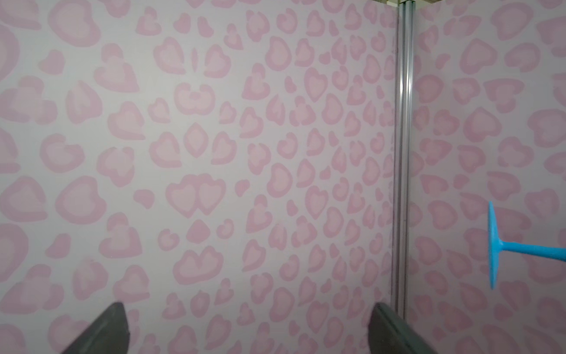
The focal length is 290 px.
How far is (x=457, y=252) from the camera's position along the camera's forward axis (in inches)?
32.07

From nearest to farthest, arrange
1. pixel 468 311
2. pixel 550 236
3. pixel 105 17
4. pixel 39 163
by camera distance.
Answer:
pixel 39 163, pixel 105 17, pixel 550 236, pixel 468 311

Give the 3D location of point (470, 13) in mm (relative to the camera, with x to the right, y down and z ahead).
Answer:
(442, -369, 733)

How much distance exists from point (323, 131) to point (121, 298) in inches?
21.12

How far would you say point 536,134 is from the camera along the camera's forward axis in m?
0.68

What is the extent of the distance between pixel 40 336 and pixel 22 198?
200 mm

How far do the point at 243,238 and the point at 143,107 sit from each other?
1.037ft

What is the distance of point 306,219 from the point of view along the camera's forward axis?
0.72 metres

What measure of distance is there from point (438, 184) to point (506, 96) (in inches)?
9.43

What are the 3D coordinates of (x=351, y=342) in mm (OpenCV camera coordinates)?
(175, 410, 844)

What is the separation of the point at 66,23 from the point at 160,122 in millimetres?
198

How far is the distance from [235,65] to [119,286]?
1.436 feet

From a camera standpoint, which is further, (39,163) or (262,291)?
(262,291)

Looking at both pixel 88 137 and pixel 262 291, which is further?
pixel 262 291

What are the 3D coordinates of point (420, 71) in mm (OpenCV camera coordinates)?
(368, -273, 833)

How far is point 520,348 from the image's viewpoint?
2.429 ft

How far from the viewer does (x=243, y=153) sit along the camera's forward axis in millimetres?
601

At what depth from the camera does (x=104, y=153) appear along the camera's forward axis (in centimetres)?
44.3

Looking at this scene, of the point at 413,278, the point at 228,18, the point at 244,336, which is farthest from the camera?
the point at 413,278

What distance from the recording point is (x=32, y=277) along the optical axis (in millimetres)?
400

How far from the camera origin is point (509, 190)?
2.365ft

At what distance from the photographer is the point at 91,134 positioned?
0.43 meters

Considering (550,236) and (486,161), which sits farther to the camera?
(486,161)
